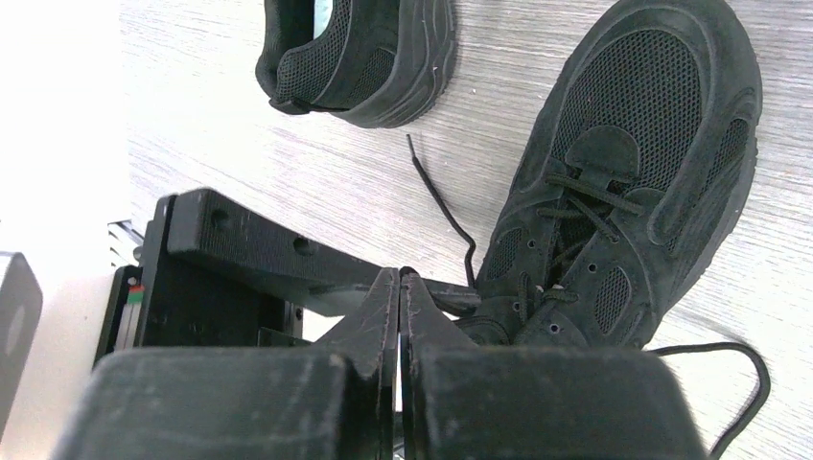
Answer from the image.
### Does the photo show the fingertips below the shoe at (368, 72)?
Yes.

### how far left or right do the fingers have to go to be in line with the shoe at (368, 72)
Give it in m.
0.020 metres left.

